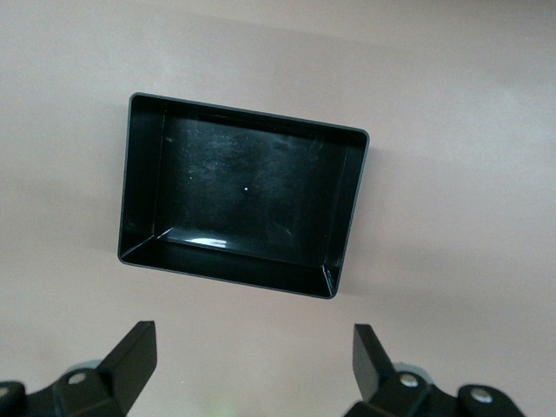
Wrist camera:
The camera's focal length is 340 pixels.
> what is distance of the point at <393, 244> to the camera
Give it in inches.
approx. 22.2 in
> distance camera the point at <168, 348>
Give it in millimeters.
approx. 620 mm
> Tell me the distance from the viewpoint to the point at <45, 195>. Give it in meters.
approx. 0.576 m
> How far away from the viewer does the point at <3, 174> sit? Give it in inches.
approx. 22.5 in
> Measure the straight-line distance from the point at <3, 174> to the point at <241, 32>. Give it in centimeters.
approx. 47.1 cm
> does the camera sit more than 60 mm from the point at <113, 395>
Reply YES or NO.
YES
